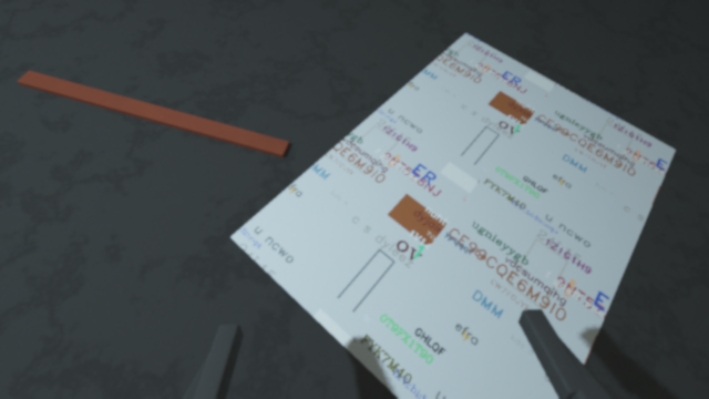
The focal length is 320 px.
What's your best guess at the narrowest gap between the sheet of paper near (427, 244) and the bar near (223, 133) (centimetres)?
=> 2.1 cm.
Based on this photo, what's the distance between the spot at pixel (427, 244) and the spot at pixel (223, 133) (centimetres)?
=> 16.9 cm.
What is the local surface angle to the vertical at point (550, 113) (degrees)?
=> 90°.
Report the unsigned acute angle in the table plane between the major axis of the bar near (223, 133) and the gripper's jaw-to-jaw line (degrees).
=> 18°.
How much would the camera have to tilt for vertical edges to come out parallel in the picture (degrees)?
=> 62°.
